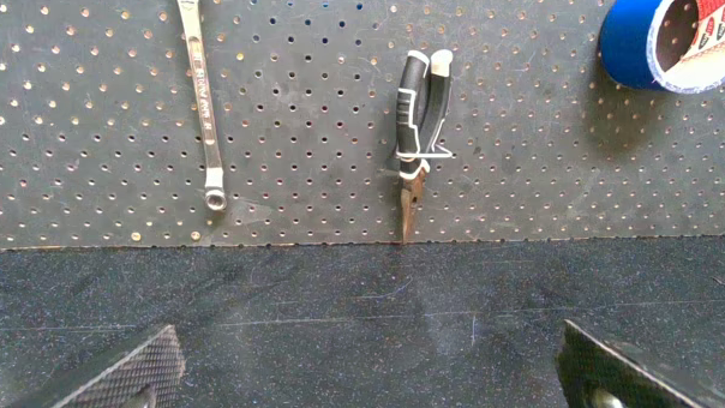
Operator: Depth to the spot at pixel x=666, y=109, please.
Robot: About 13.8 in from the camera.
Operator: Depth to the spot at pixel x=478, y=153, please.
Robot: About 13.8 in from the camera.
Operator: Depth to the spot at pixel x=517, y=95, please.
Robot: About 13.0 in from the camera.
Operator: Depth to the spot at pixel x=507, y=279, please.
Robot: About 13.6 in from the camera.
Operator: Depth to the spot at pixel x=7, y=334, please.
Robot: About 10.4 in from the camera.
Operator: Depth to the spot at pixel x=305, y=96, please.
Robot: About 12.2 in from the camera.
